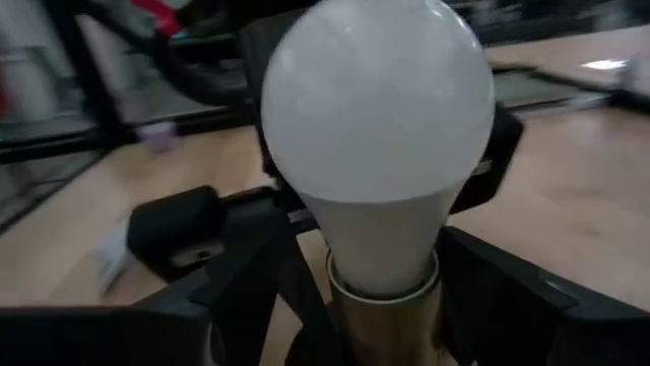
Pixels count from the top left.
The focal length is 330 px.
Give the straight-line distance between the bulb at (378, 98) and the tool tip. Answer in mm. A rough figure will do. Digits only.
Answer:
57
